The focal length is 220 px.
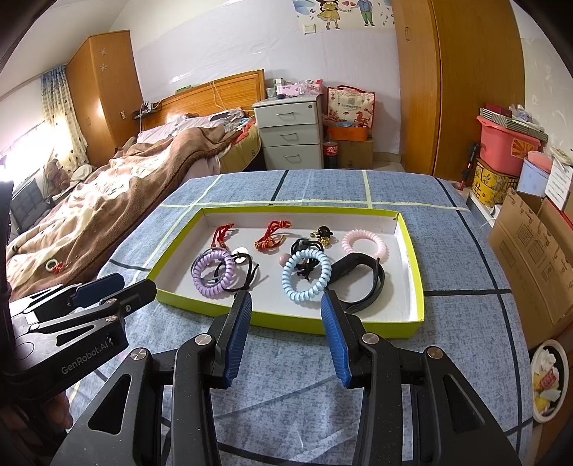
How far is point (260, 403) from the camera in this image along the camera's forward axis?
5.26 inches

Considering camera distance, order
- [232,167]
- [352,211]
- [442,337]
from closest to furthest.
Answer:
1. [442,337]
2. [352,211]
3. [232,167]

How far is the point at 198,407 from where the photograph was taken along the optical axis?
0.143 ft

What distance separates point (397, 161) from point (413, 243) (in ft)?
5.50

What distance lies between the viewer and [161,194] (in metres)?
0.66

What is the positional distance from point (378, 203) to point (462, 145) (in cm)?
87.3

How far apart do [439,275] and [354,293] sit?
0.341 ft

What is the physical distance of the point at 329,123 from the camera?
1.43m

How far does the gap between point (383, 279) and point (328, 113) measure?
153.0 centimetres

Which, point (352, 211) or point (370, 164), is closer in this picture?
point (352, 211)

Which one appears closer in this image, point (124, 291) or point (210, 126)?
point (124, 291)

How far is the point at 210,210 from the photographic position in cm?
31.1

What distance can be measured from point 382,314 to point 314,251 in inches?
3.55

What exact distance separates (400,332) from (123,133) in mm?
2542

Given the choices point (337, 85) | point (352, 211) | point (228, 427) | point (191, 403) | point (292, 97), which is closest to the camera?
point (191, 403)

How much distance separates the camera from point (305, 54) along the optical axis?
128.6 cm

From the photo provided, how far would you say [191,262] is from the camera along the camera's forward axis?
0.27 m

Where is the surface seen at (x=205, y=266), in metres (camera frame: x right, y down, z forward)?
(-0.099, 0.041, 0.258)

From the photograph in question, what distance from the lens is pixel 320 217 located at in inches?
10.92

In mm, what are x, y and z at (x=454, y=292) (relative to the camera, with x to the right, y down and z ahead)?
(177, 60, 178)

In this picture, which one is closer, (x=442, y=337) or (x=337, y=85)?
(x=442, y=337)

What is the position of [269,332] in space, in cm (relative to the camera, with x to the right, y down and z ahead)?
(-1.5, 8.8, 18.4)

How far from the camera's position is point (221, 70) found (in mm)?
1478
